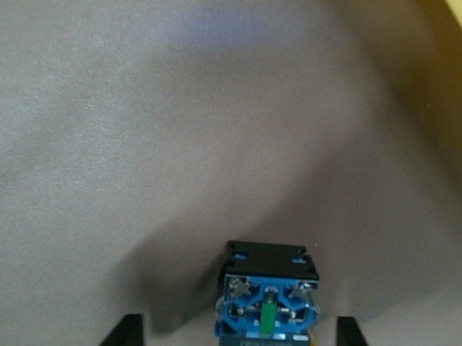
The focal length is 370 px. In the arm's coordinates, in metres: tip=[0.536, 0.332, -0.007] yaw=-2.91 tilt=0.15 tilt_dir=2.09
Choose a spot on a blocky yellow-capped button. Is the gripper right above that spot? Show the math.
Blocky yellow-capped button: at (266, 322)
Where the gripper would land: (244, 329)
Offset right in the picture ~ 0.009 m
Offset up in the picture ~ 0.024 m
Picture right, in the arm's axes = (cos(yaw), sin(yaw)) = (cos(-2.91), sin(-2.91)) = (-0.973, -0.230)
Picture up, in the arm's axes = (-sin(yaw), cos(yaw)) = (0.230, -0.973)
Move = offset right * picture right + offset up * picture up = 0.009 * (-0.973, -0.230) + 0.024 * (0.230, -0.973) = (-0.003, -0.025) m
Target = tip + move = (0.536, 0.332) + (-0.003, -0.025) = (0.533, 0.307) m
Distance to move = sqrt((-0.003)**2 + (-0.025)**2) = 0.025 m
Lined up (within 0.02 m)? 0.025 >= 0.02, so no
